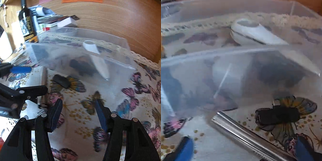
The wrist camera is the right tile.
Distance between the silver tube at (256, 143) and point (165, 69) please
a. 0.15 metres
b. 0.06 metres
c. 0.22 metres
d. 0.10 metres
d.

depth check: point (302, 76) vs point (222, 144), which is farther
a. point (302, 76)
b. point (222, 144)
a.

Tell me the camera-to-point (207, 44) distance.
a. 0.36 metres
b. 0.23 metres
b.

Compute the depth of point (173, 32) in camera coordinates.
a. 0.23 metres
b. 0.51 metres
a.

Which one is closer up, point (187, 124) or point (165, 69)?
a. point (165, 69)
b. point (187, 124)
a.

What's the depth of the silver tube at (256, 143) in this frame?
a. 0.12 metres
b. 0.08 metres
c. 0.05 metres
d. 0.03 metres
a.

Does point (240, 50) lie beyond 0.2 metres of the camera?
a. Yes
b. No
b.

